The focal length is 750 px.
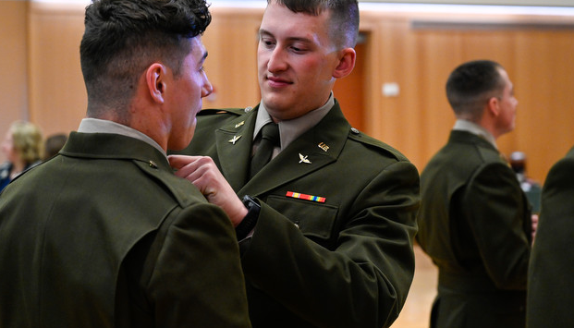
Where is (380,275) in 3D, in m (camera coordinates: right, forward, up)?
(0.23, 1.85, -0.27)

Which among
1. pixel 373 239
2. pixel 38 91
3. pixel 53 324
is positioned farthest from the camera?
pixel 38 91

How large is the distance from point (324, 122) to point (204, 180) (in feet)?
2.08

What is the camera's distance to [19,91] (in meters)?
9.32

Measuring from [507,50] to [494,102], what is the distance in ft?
24.0

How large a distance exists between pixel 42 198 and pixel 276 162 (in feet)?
2.52

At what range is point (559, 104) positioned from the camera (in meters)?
11.0

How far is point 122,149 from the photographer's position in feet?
4.77

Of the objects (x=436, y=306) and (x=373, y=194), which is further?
(x=436, y=306)

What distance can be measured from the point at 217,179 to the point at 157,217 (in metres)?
0.30

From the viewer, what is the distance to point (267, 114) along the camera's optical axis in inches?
85.8

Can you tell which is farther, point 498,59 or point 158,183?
point 498,59

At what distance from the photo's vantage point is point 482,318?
140 inches

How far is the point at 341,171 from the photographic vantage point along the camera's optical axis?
203 centimetres

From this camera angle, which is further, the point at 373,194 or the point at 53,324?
the point at 373,194

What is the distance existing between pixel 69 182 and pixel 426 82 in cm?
941

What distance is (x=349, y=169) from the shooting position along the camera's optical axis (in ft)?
6.66

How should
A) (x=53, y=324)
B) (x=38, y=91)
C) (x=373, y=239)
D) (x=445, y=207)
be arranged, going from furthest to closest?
(x=38, y=91) → (x=445, y=207) → (x=373, y=239) → (x=53, y=324)

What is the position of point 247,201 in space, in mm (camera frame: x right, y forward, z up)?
(-91, 1707, -86)

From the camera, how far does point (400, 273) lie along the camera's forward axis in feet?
6.32

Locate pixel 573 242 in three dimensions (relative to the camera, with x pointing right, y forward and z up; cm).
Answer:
(48, 127, -13)

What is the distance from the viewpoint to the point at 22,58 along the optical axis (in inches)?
368

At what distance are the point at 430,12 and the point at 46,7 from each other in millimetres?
5082
